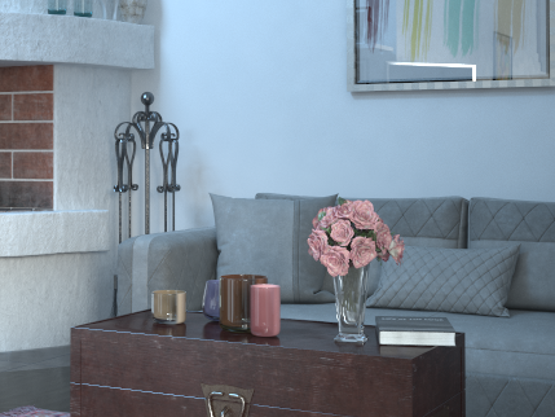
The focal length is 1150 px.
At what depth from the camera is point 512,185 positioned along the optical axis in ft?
17.0

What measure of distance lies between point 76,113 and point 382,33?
60.8 inches

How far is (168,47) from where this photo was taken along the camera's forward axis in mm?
5868

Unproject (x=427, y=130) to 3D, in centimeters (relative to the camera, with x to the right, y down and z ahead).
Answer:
(68, -36, 532)

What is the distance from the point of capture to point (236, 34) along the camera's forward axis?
570cm

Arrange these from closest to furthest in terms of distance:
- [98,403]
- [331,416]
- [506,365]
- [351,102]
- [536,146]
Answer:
[331,416]
[98,403]
[506,365]
[536,146]
[351,102]

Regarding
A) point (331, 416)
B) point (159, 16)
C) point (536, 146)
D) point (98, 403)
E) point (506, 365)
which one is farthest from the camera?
point (159, 16)

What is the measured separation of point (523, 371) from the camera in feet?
12.9

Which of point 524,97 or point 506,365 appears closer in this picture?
point 506,365

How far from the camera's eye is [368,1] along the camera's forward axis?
537cm

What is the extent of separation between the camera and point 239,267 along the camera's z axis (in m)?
4.61

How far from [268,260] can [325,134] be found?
112 cm

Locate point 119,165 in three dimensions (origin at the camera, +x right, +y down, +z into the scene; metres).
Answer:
(-0.76, -0.21, 5.47)

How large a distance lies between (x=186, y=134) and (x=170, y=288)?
5.05ft

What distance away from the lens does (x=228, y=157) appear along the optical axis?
5755 millimetres

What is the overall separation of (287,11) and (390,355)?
3.21 meters

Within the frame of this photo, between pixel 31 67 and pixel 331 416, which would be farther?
pixel 31 67

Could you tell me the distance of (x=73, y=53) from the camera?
17.8ft

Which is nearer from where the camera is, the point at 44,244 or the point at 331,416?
the point at 331,416

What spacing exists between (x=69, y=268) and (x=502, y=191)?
209 cm

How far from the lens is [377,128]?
17.8ft

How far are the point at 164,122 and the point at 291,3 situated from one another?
2.80 feet

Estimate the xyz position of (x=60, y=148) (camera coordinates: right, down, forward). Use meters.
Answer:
(-1.06, -0.29, 5.55)
